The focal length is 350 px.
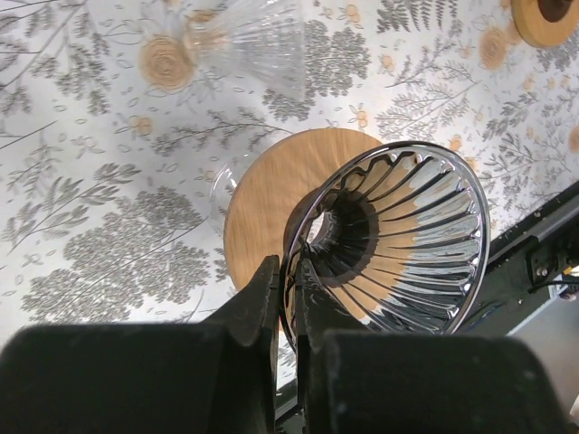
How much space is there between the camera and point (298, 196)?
18.4 centimetres

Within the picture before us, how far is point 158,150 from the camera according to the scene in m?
0.287

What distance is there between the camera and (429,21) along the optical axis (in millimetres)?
365

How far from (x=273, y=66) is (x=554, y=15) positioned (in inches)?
14.30

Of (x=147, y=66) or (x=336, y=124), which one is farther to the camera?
(x=336, y=124)

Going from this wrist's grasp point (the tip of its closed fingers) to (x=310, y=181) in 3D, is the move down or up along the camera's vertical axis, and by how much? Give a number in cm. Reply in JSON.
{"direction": "up", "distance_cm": 4.0}

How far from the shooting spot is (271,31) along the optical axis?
30.3 centimetres

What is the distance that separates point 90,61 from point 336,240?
0.222m

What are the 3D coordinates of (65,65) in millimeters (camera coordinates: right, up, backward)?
(-162, 111, -250)

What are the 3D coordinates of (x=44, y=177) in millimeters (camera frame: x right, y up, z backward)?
(-183, 32, -259)

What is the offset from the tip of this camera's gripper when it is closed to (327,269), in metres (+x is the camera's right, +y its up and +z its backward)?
(0.023, -0.009, -0.050)

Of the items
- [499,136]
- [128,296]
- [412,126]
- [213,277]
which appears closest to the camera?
[128,296]

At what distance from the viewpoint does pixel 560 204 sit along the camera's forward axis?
53.0 cm

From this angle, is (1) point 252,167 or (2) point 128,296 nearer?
(1) point 252,167

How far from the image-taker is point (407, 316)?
19.1cm

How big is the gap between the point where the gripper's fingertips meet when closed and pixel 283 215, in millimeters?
39

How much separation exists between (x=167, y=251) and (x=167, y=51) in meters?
0.164

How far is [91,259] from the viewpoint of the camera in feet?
0.930

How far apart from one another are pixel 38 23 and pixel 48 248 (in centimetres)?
16.0

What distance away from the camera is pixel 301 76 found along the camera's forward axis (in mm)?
322

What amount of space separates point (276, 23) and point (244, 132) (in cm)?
9.7

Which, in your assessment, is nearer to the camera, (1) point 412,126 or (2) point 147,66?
(2) point 147,66

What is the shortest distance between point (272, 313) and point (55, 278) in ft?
0.850

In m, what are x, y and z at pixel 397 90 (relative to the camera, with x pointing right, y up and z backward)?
(0.112, 0.135, -0.367)

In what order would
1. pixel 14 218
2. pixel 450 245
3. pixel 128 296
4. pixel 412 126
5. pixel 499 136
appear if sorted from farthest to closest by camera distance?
pixel 499 136, pixel 412 126, pixel 128 296, pixel 14 218, pixel 450 245

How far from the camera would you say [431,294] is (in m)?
0.187

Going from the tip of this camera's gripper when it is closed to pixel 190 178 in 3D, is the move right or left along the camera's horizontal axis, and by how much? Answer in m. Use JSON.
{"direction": "left", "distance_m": 0.084}
